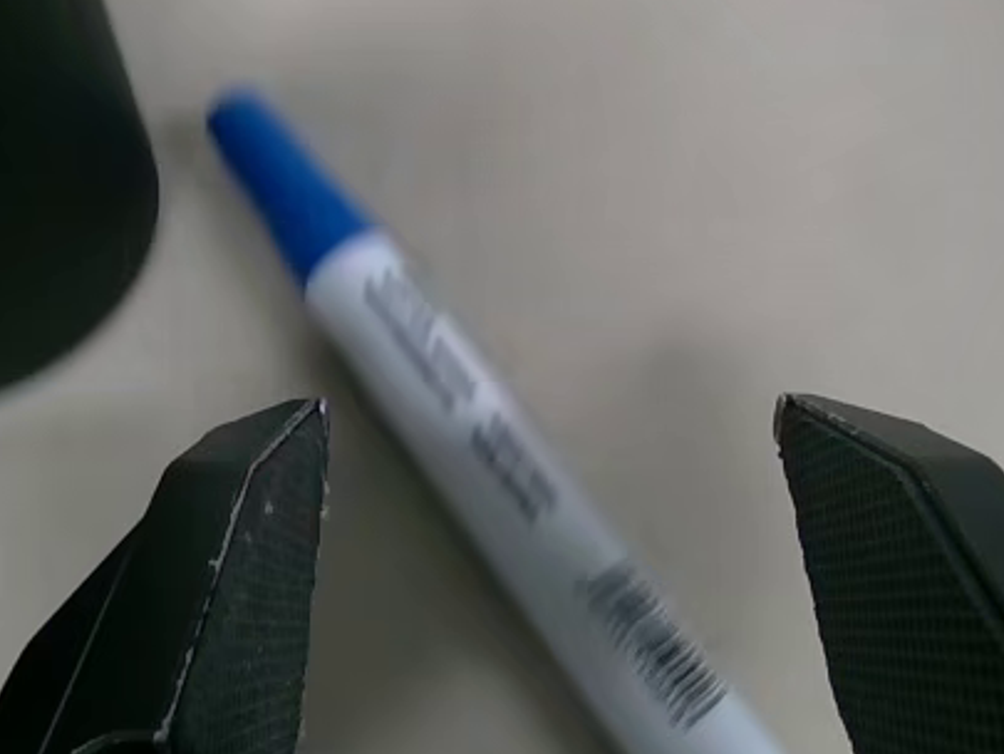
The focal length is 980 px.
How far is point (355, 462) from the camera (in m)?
0.121
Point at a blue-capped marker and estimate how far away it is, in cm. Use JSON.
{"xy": [519, 492], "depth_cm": 10.8}
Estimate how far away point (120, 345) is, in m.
0.126
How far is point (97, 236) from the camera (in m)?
0.124
